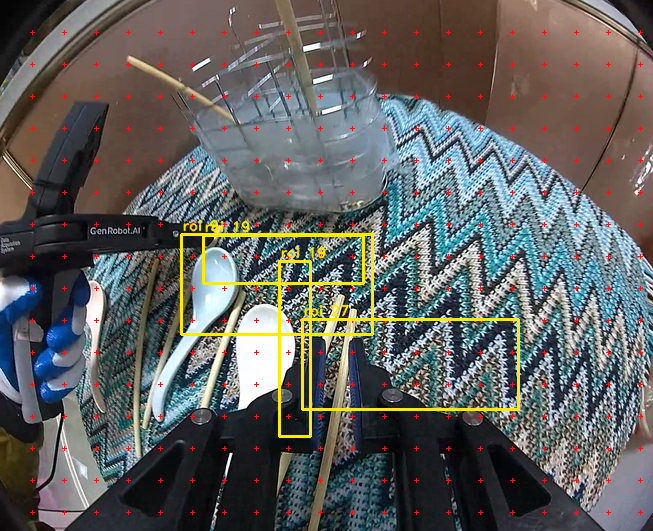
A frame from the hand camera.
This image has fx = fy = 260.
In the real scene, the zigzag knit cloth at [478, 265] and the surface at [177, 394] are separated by 24.4 centimetres, point to point.
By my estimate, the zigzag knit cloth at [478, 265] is 16.1 centimetres from the camera.
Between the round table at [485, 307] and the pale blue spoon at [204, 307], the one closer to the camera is the round table.
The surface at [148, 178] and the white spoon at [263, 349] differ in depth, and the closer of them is the white spoon at [263, 349].
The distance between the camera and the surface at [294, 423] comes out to 6.6 centimetres.
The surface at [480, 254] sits 16.4 centimetres from the camera.
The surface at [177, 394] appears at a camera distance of 15.9 centimetres.
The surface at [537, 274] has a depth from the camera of 14.5 centimetres.
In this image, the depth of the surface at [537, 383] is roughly 11.1 centimetres.
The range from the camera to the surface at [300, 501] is 10.9 centimetres.
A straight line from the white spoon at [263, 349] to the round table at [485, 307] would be 14.6 centimetres long.
